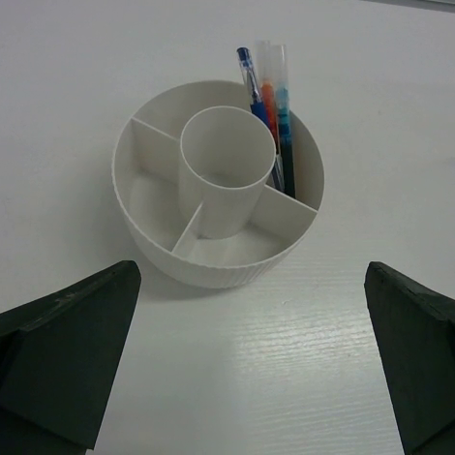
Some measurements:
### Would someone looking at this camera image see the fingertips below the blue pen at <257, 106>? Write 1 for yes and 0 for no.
1

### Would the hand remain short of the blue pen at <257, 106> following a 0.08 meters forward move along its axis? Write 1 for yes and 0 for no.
1

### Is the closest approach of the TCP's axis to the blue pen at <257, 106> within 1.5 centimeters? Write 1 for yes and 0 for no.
0

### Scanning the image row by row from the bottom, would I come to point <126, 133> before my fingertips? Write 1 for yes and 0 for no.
0

